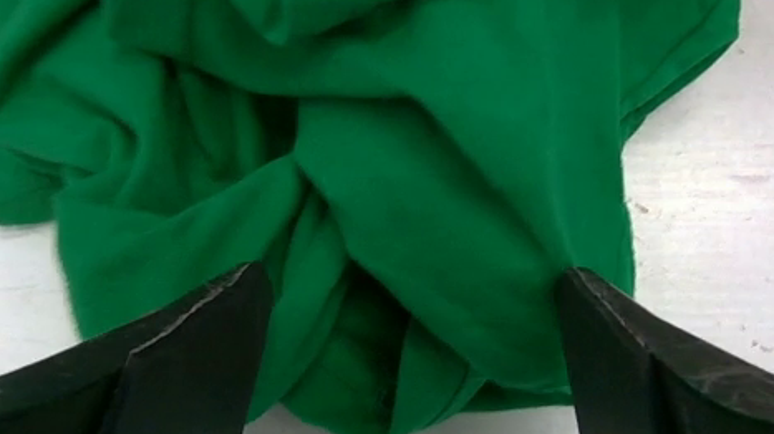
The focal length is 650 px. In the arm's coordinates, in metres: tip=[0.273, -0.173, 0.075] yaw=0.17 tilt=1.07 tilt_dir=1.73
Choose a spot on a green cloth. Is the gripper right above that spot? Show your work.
Green cloth: at (338, 43)
Where the gripper would land: (411, 279)
Gap right in the picture ≈ -0.017 m
Gap up in the picture ≈ 0.052 m
Picture right, in the arm's axes = (cos(yaw), sin(yaw)) = (cos(0.17), sin(0.17)) = (0.986, 0.169)
Picture up, in the arm's axes = (-sin(yaw), cos(yaw)) = (-0.169, 0.986)
Move = gap right × picture right + gap up × picture up = -0.017 × (0.986, 0.169) + 0.052 × (-0.169, 0.986) = (-0.026, 0.048) m
New position = tip + move = (0.273, -0.173) + (-0.026, 0.048) = (0.247, -0.125) m
Length of the move = √((-0.026)² + 0.048²) = 0.055 m
Lined up (within 0.02 m)? 0.055 ≥ 0.02, so no
